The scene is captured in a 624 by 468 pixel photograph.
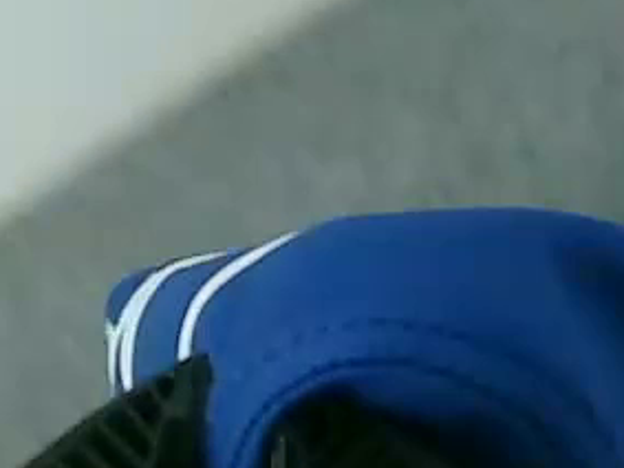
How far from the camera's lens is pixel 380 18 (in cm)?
51.7

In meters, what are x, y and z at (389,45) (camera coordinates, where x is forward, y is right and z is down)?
(0.505, 0.039, -0.096)

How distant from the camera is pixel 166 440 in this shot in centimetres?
11.5

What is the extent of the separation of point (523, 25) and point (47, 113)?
275 mm

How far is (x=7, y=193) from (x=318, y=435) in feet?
1.632

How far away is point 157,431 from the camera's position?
11.5cm

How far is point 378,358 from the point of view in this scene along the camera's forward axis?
0.116m

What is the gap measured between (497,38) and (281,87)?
112 mm

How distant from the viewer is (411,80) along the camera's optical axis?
0.485 metres

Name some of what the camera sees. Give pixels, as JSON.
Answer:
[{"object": "blue shirt", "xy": [585, 413]}]

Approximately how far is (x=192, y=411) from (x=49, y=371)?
35.8 cm

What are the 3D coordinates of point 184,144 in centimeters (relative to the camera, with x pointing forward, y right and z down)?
(51.7, -6.7, -4.7)

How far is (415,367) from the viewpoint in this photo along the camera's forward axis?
0.382 feet

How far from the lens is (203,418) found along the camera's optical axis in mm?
123

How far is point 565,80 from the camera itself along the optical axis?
0.454 metres
